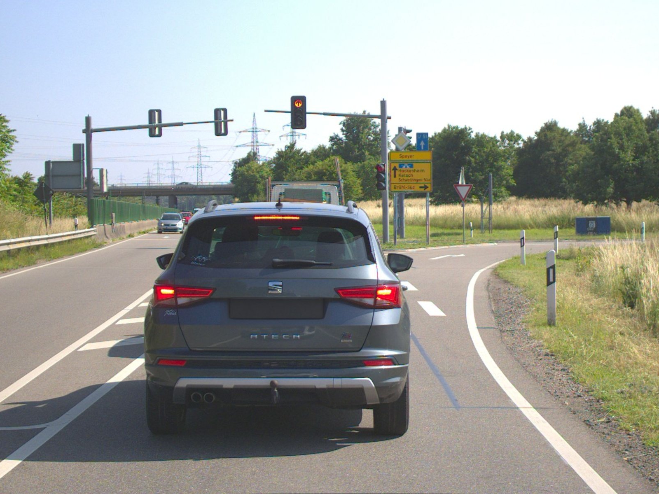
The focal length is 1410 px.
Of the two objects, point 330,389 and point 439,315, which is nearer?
point 330,389

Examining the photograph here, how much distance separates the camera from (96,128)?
70.1m

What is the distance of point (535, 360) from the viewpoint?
51.6 ft

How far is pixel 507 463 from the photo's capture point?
8820mm

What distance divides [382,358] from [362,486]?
1097 mm

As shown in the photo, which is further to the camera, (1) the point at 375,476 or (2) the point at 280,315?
(2) the point at 280,315

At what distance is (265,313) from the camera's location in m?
9.09

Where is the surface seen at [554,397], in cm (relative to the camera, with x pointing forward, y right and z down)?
(1199, 191, 127)

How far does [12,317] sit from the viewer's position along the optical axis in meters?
20.4

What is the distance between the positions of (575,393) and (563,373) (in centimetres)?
161

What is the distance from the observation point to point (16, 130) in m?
61.0

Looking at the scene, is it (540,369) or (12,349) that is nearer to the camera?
(540,369)

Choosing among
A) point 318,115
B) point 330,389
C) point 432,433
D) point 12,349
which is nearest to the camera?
point 330,389

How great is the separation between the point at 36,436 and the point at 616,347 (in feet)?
25.5

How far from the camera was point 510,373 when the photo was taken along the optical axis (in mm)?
13873

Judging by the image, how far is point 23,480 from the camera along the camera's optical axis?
8.15m

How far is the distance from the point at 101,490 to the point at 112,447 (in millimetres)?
1413

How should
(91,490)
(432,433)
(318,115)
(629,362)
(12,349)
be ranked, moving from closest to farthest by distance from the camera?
(91,490) → (432,433) → (629,362) → (12,349) → (318,115)

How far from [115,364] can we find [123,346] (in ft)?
6.20

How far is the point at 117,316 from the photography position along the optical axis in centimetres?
2074

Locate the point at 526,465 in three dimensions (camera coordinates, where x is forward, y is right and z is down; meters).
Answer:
(8.70, 1.22, 1.34)

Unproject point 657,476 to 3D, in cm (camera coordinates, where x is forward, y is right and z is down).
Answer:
(867, 202, 140)

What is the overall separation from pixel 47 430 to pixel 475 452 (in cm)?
305
